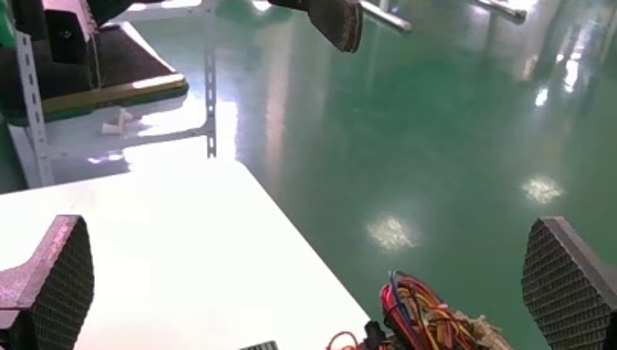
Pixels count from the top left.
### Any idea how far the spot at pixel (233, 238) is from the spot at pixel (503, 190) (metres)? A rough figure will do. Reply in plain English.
A straight line from the spot at pixel (233, 238) to the spot at pixel (503, 190) would be 1.6 m long.

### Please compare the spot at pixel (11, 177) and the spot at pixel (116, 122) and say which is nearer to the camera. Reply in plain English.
In the depth comparison of the spot at pixel (11, 177) and the spot at pixel (116, 122), the closer one is the spot at pixel (116, 122).

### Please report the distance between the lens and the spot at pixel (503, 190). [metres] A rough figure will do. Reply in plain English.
The image puts the spot at pixel (503, 190) at a depth of 2.3 m.

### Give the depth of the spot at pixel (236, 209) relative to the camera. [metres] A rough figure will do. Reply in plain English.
The estimated depth of the spot at pixel (236, 209) from the camera is 0.9 m.

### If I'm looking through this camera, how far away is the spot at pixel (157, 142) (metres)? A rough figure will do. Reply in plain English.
In this image, the depth of the spot at pixel (157, 142) is roughly 1.8 m.

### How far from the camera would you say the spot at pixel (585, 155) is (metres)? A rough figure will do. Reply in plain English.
The camera is separated from the spot at pixel (585, 155) by 2.5 m.

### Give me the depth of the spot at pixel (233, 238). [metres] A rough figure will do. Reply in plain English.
From the lens, the spot at pixel (233, 238) is about 0.9 m away.

